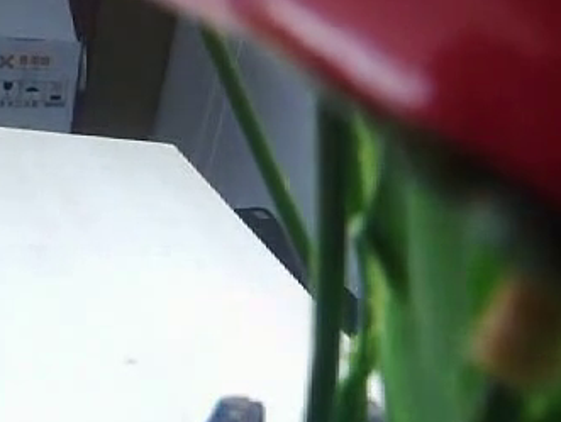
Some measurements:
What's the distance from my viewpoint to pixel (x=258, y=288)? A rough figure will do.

It's 0.77 meters away.

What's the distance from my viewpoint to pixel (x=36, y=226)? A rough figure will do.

It's 0.76 meters away.

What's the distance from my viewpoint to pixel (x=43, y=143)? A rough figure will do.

It's 0.96 meters away.

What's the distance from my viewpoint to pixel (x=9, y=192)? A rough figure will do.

It's 0.81 meters away.

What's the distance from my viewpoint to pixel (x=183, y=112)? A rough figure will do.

It's 2.17 meters away.

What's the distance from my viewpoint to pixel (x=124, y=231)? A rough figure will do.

It's 0.81 meters away.

